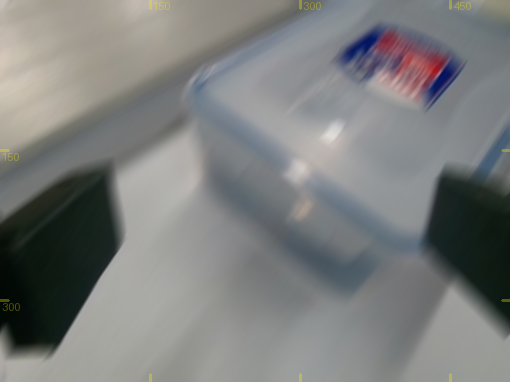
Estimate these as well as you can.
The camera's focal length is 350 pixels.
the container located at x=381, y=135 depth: 14.7 cm
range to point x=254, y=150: 13.7 cm
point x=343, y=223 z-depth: 12.9 cm
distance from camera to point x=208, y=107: 14.6 cm
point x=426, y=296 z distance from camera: 17.8 cm
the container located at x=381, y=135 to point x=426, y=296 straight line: 9.0 cm
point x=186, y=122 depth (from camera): 23.3 cm
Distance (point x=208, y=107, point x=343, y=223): 7.3 cm
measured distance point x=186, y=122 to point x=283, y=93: 9.8 cm
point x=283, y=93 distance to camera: 15.5 cm
